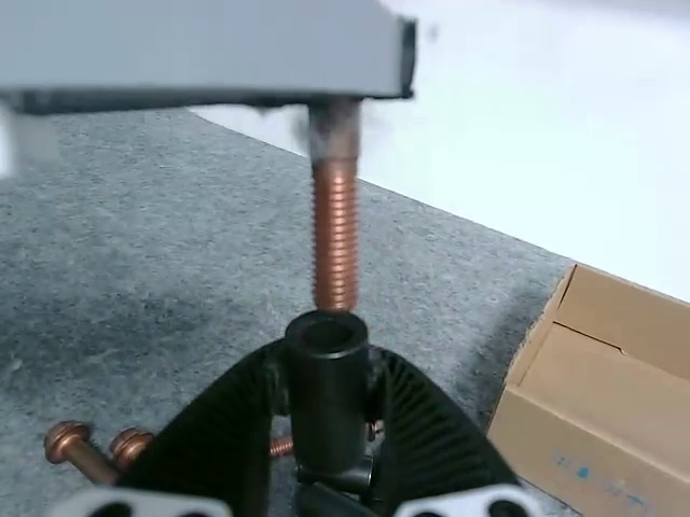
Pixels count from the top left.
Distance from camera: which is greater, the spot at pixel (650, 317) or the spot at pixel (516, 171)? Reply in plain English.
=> Seen from the camera, of the spot at pixel (650, 317) and the spot at pixel (516, 171) the further one is the spot at pixel (516, 171).
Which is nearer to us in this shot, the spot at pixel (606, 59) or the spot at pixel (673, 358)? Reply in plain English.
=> Of the spot at pixel (673, 358) and the spot at pixel (606, 59), the one nearer the lens is the spot at pixel (673, 358).
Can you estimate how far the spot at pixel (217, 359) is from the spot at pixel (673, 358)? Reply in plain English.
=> Measured point to point, the spot at pixel (673, 358) and the spot at pixel (217, 359) are 11.5 in apart.
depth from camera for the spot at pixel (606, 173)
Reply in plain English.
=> Measured from the camera, the spot at pixel (606, 173) is 16.2 in away.
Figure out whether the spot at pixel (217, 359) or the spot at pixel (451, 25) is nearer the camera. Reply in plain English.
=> Weighing the spot at pixel (451, 25) against the spot at pixel (217, 359) for camera distance, the nearer is the spot at pixel (217, 359).
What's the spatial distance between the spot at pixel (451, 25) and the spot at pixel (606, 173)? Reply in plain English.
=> The distance separating the spot at pixel (451, 25) and the spot at pixel (606, 173) is roughly 7.4 in.
